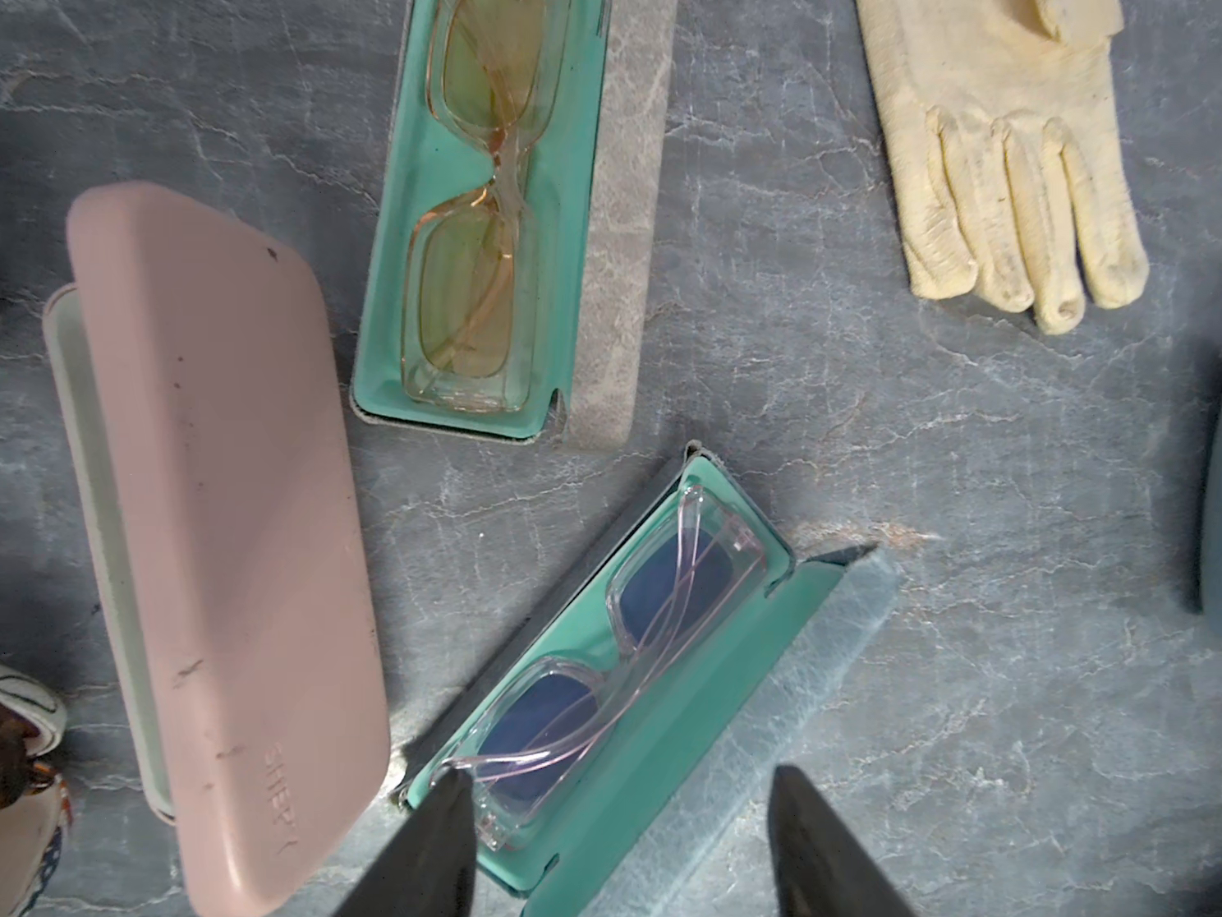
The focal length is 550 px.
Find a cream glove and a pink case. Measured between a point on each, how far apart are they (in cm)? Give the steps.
Cream glove: at (989, 73), depth ≈ 24.8 cm
Pink case: at (205, 323), depth ≈ 12.9 cm
Difference across the image ≈ 29.9 cm
Depth difference = 24.8 − 12.9 = 11.9 cm
Distance = √(difference across the image² + depth difference²) = √(29.9² + 11.9²) = 32.2 cm
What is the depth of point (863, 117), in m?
0.242
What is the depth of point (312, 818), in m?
0.145
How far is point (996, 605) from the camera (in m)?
0.268
